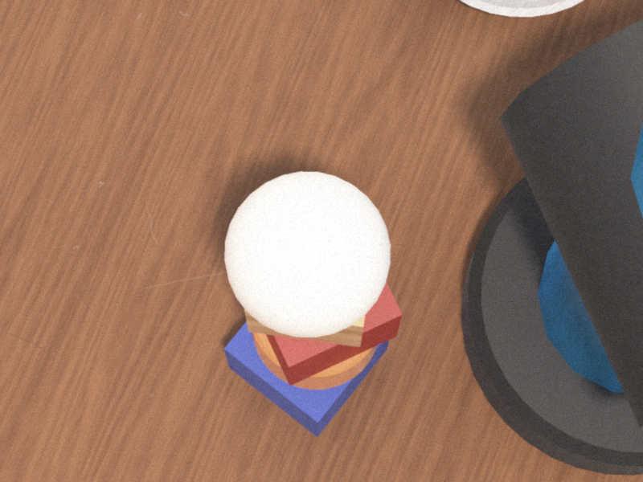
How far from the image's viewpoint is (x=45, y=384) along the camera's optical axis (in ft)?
2.071

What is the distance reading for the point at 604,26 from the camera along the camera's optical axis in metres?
0.661

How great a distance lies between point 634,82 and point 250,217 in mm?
101

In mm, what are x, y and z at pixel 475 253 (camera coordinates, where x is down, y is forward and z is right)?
(4, 610, 50)

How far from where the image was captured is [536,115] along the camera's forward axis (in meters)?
0.475

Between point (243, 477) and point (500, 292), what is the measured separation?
0.107m

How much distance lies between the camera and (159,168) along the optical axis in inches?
25.53

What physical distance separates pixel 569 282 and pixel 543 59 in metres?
0.139

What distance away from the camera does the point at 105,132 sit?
0.651m

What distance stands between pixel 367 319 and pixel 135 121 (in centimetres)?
15.6

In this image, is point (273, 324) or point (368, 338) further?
point (368, 338)

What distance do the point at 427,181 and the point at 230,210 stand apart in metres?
0.069

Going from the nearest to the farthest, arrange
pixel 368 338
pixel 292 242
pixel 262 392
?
pixel 292 242, pixel 368 338, pixel 262 392

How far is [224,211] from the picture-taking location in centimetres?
64.5

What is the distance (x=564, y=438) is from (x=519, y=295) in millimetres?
48

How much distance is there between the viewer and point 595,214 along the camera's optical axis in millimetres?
466

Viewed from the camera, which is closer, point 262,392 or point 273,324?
point 273,324

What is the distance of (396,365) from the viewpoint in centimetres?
63.3

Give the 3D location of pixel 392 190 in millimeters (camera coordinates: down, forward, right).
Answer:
(-17, 647, 25)

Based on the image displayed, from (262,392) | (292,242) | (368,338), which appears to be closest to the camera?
(292,242)

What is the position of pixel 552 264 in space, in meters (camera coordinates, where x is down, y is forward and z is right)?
(0.007, 0.571, 0.071)

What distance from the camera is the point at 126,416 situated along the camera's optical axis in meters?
0.629
